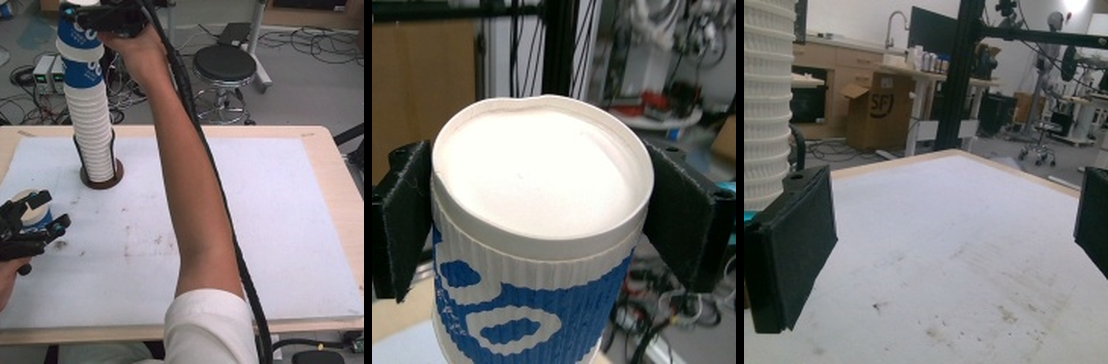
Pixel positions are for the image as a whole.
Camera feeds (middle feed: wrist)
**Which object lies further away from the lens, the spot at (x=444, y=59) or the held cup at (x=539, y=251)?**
The spot at (x=444, y=59) is deeper.

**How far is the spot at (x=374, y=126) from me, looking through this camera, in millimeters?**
That's 1565 mm.

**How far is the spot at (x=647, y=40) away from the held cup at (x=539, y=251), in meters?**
Close to 2.831 m.

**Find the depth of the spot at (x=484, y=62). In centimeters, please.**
The depth is 176.4 cm.

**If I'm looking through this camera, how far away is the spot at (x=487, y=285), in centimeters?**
The spot at (x=487, y=285) sits about 8.2 cm away.

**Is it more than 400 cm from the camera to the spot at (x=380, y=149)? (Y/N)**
N

